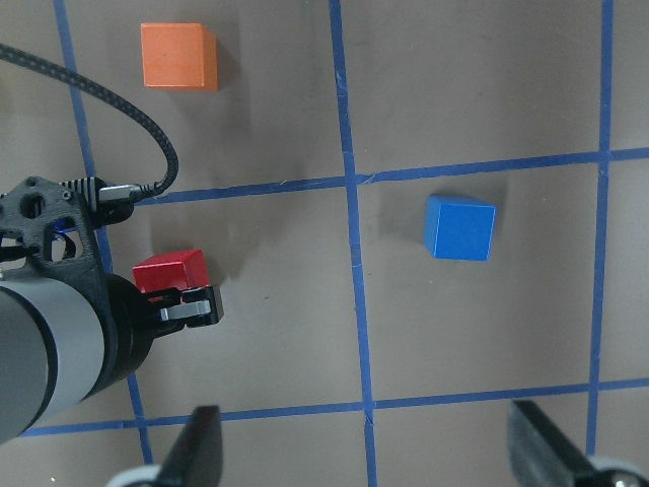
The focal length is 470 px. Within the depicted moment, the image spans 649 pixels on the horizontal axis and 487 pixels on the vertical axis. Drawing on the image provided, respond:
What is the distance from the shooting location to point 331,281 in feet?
1.534

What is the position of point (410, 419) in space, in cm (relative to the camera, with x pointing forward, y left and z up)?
(50.2, -8.9, -18.7)

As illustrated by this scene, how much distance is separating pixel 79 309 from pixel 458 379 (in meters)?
0.377

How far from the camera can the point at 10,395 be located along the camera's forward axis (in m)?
0.196

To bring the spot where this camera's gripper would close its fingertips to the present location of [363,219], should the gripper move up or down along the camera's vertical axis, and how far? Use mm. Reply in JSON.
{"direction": "up", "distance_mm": 81}

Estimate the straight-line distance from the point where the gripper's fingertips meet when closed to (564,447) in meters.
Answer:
0.065

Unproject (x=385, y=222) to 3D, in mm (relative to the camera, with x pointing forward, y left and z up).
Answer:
(454, -57, 20)

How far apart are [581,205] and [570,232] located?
0.028 m

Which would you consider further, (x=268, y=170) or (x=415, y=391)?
(x=415, y=391)

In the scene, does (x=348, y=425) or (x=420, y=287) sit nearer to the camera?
(x=420, y=287)

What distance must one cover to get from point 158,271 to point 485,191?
1.007ft

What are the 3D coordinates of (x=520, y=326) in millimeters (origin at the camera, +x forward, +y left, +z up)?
(476, -196, -83)

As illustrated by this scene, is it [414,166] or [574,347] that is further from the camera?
[574,347]

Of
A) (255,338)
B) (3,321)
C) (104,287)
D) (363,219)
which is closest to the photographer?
(3,321)

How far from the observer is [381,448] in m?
0.511

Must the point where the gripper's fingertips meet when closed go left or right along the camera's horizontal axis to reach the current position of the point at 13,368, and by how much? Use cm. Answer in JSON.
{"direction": "left", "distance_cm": 14.3}

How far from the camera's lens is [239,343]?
0.484 metres

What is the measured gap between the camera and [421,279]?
0.466 m

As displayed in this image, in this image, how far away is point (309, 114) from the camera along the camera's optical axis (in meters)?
0.431

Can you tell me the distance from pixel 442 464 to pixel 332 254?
266 mm

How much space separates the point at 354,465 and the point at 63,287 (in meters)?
0.382

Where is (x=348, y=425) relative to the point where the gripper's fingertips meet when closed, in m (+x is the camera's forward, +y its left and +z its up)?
(0.344, -0.011, -0.137)

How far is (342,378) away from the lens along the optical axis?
0.492 metres

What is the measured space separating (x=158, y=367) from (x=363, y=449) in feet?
0.773

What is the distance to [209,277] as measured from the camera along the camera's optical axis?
1.536 feet

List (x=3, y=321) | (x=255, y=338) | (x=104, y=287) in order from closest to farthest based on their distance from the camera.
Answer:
(x=3, y=321) → (x=104, y=287) → (x=255, y=338)

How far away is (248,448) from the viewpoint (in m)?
0.512
